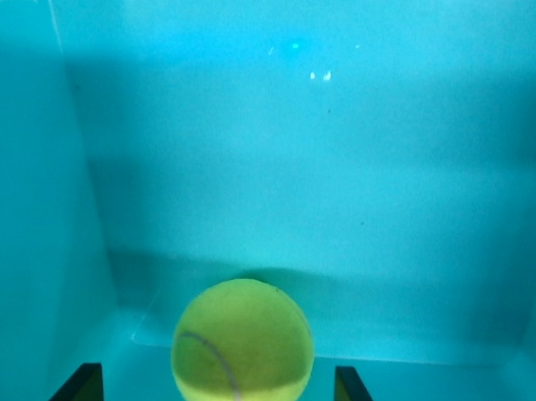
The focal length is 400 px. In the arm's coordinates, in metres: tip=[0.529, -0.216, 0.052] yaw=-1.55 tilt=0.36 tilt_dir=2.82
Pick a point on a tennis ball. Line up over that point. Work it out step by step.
Tennis ball: at (242, 354)
Spot straight below the gripper: (222, 374)
Error right in the picture ≈ 0.008 m
Error up in the picture ≈ 0.008 m
Picture right, in the arm's axes = (cos(yaw), sin(yaw)) = (cos(-1.55), sin(-1.55)) = (0.021, -1.000)
Picture up, in the arm's axes = (-sin(yaw), cos(yaw)) = (1.000, 0.021)
Move = error right * picture right + error up * picture up = 0.008 * (0.021, -1.000) + 0.008 * (1.000, 0.021) = (0.008, -0.008) m
New position = tip + move = (0.529, -0.216) + (0.008, -0.008) = (0.537, -0.224) m
Length of the move = sqrt(0.008^2 + (-0.008)^2) = 0.011 m
Lined up before moving (within 0.02 m)? 0.011 < 0.02, so yes
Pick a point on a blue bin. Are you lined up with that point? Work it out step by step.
Blue bin: at (136, 148)
Spot straight below the gripper: (222, 374)
Error right in the picture ≈ -0.047 m
Error up in the picture ≈ 0.081 m
Picture right, in the arm's axes = (cos(yaw), sin(yaw)) = (cos(-1.55), sin(-1.55)) = (0.021, -1.000)
Picture up, in the arm's axes = (-sin(yaw), cos(yaw)) = (1.000, 0.021)
Move = error right * picture right + error up * picture up = -0.047 * (0.021, -1.000) + 0.081 * (1.000, 0.021) = (0.080, 0.049) m
New position = tip + move = (0.529, -0.216) + (0.080, 0.049) = (0.609, -0.167) m
Length of the move = sqrt(0.080^2 + 0.049^2) = 0.094 m
Lined up (within 0.02 m)? 0.094 >= 0.02, so no
